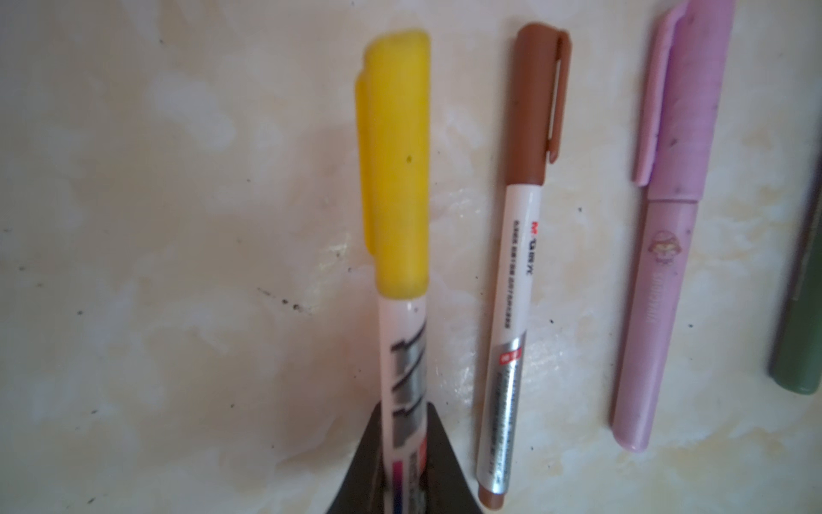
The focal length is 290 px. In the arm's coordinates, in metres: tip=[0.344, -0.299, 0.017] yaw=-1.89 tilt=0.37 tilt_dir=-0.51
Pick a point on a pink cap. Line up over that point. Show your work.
Pink cap: at (685, 97)
Where the gripper would land: (402, 417)
Offset right in the picture ≈ 0.085 m
Offset up in the picture ≈ 0.093 m
Picture right, in the arm's axes = (cos(yaw), sin(yaw)) = (cos(-1.89), sin(-1.89)) = (-0.314, -0.949)
Picture up, in the arm's axes = (-sin(yaw), cos(yaw)) = (0.949, -0.314)
Move = offset right × picture right + offset up × picture up = 0.085 × (-0.314, -0.949) + 0.093 × (0.949, -0.314) = (0.062, -0.110) m
Goal = tip + move = (0.344, -0.299) + (0.062, -0.110) = (0.406, -0.409) m
Distance to move = √(0.062² + (-0.110)²) = 0.126 m
Lined up already (within 0.02 m)? 0.126 ≥ 0.02, so no
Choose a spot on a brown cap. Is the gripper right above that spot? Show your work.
Brown cap: at (534, 106)
Where the gripper would land: (402, 417)
Offset right in the picture ≈ 0.038 m
Offset up in the picture ≈ 0.091 m
Picture right, in the arm's axes = (cos(yaw), sin(yaw)) = (cos(-1.89), sin(-1.89)) = (-0.314, -0.949)
Picture up, in the arm's axes = (-sin(yaw), cos(yaw)) = (0.949, -0.314)
Move = offset right × picture right + offset up × picture up = 0.038 × (-0.314, -0.949) + 0.091 × (0.949, -0.314) = (0.074, -0.065) m
Goal = tip + move = (0.344, -0.299) + (0.074, -0.065) = (0.418, -0.364) m
Distance to move = √(0.074² + (-0.065)²) = 0.098 m
Lined up (within 0.02 m)? 0.098 ≥ 0.02, so no
